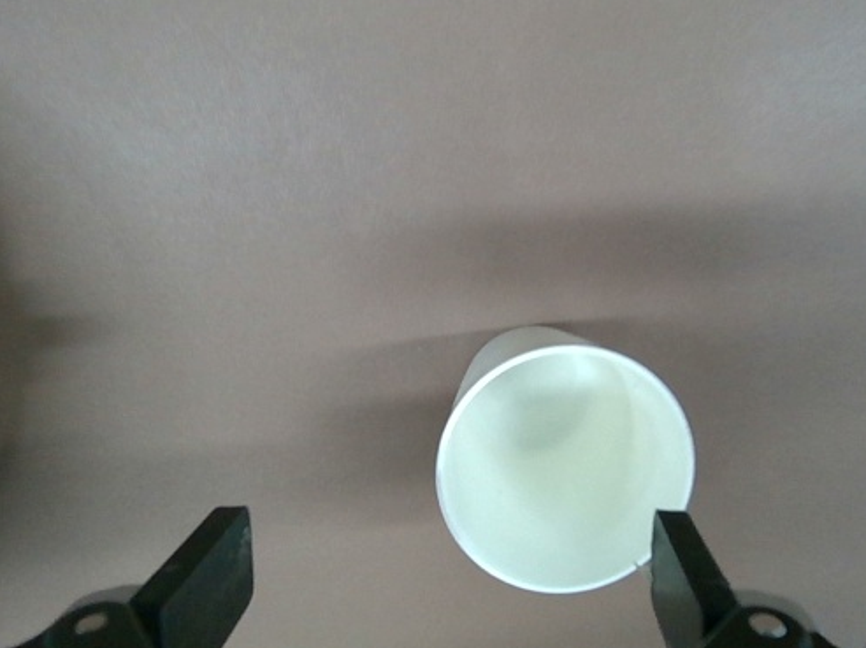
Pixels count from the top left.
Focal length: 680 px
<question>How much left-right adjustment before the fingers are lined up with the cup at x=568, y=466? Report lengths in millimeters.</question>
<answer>40 mm right</answer>
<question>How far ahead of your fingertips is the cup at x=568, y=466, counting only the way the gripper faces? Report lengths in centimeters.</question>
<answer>10.4 cm</answer>
